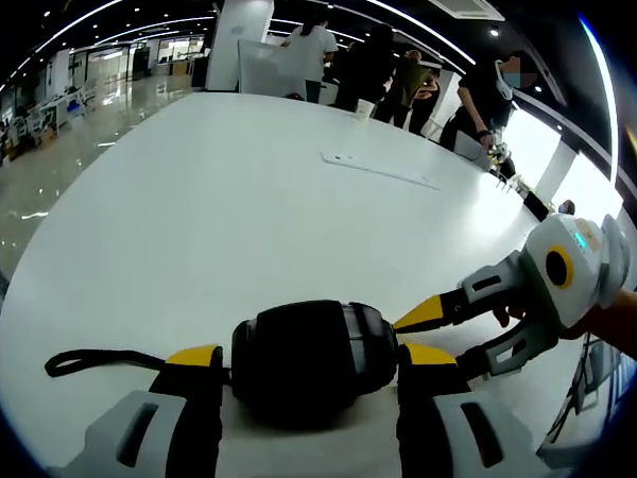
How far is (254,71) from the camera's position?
0.757m

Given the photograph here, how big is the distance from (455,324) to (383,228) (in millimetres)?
177

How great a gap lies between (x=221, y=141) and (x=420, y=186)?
1.464 ft

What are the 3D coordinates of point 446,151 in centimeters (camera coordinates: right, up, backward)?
(72.4, 50.0, -105.0)

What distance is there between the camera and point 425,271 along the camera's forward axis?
0.863 ft

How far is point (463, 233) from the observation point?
37.8 cm

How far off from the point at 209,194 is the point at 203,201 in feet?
0.050

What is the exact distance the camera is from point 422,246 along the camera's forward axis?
298mm

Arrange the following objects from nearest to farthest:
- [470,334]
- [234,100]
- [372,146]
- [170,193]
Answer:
[470,334] → [170,193] → [372,146] → [234,100]

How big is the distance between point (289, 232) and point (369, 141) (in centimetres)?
49.9

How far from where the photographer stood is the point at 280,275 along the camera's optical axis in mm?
207

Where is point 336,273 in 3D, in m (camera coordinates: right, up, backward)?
(0.018, -0.035, -0.225)

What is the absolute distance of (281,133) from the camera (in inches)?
18.98

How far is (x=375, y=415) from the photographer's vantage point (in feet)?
0.432

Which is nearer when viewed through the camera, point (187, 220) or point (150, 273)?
point (150, 273)

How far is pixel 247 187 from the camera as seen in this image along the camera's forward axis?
29.2 cm

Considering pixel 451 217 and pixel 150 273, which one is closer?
pixel 150 273

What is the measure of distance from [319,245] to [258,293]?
0.294 feet

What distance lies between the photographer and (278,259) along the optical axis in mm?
220

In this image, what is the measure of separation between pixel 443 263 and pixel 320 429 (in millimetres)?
266

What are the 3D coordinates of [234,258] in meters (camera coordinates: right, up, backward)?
(-0.082, -0.019, -0.207)

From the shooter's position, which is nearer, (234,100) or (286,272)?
(286,272)

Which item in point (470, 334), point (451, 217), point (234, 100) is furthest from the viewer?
point (234, 100)
